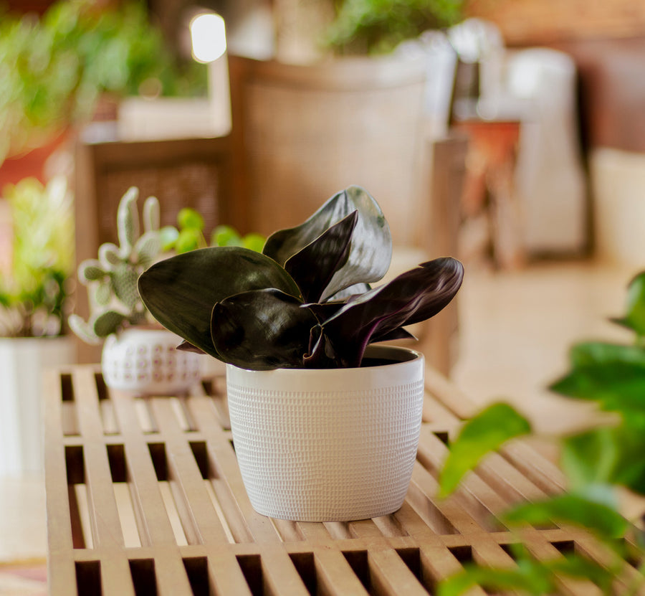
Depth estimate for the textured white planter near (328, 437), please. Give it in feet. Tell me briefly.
The camera is separated from the textured white planter near (328, 437) by 3.6 ft.
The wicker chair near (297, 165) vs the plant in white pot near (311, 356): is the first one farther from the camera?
Yes.
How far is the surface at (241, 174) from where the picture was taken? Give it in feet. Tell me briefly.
From where the picture was taken, the surface at (241, 174) is about 8.3 ft away.
